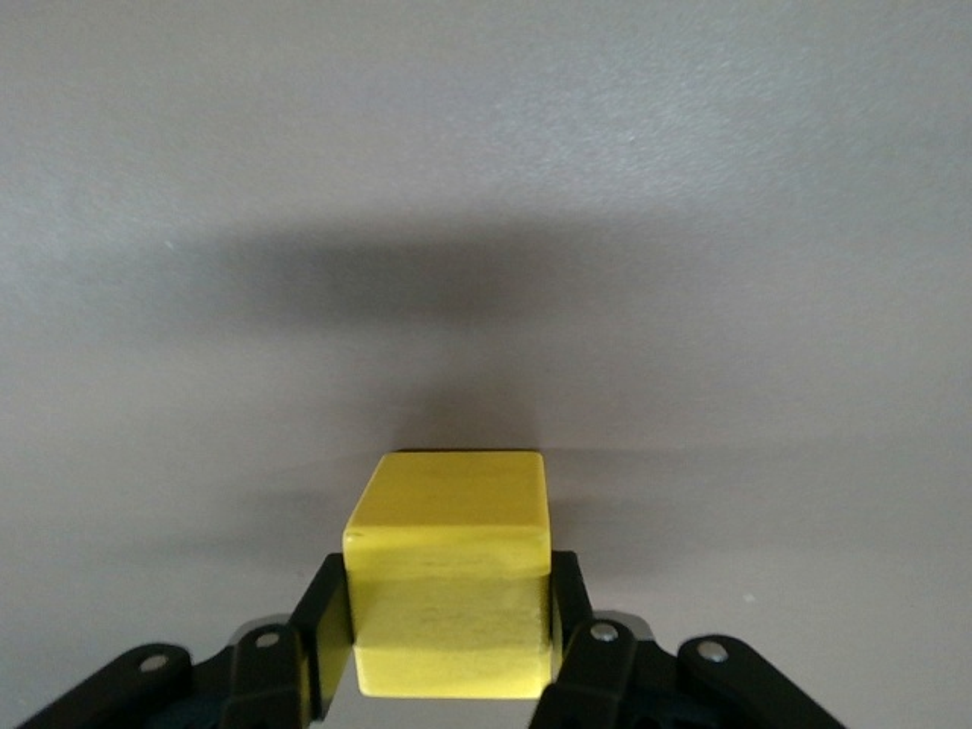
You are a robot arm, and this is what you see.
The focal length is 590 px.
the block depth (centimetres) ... 14.3
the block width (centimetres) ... 4.9
